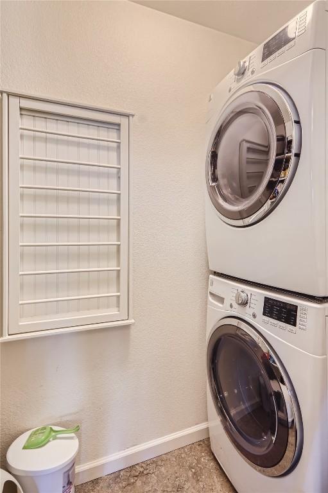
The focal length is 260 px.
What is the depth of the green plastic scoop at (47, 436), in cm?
117.5
